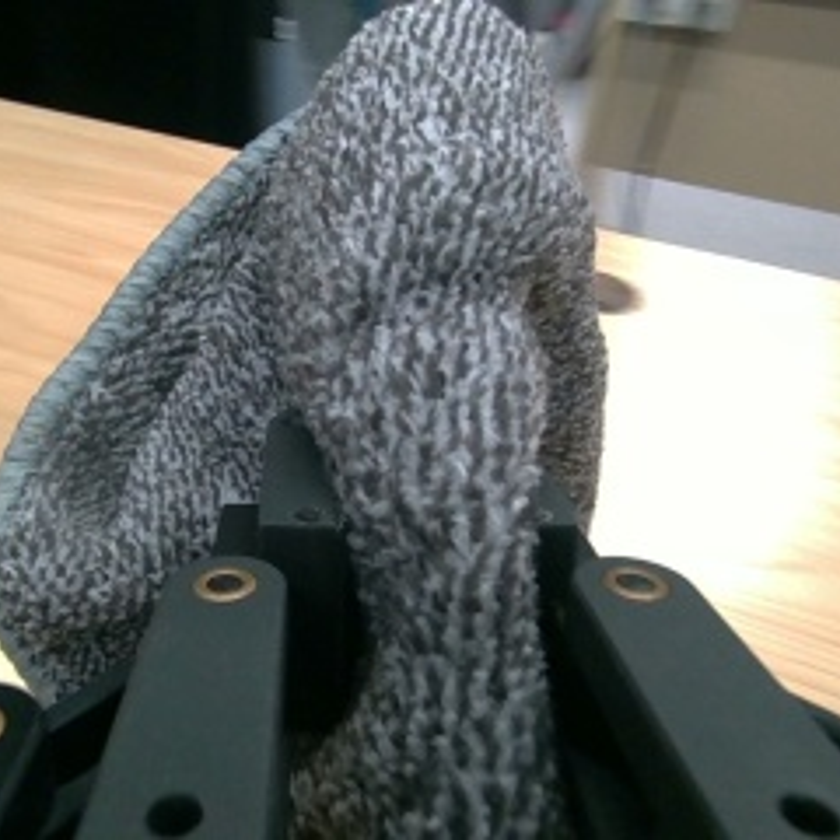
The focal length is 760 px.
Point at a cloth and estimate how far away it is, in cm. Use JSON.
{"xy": [372, 351], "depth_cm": 8.2}
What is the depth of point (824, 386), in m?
0.34
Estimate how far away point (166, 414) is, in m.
0.11
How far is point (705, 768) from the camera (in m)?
0.05
